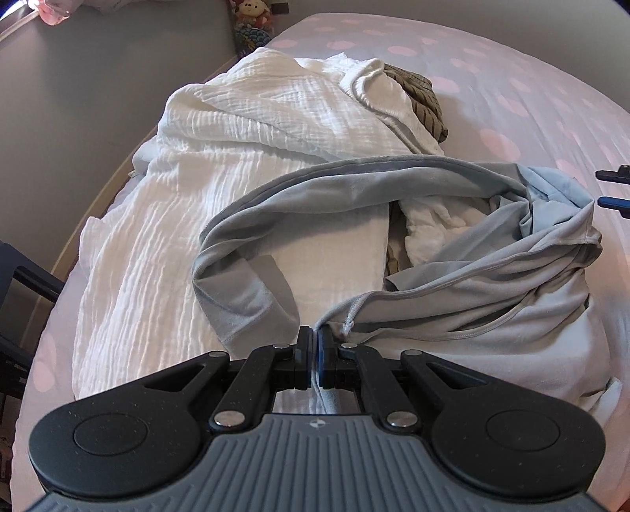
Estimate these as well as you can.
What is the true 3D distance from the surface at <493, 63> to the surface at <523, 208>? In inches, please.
Around 28.5 in.

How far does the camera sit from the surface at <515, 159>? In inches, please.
Around 14.9 in.

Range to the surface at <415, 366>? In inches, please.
Around 3.4 in.

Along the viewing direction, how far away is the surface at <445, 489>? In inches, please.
Around 1.5 in.

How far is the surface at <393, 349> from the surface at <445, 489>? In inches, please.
Around 5.9 in.

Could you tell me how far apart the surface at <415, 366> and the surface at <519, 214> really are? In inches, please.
Around 9.0 in.

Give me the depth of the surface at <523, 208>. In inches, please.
Around 9.0 in.

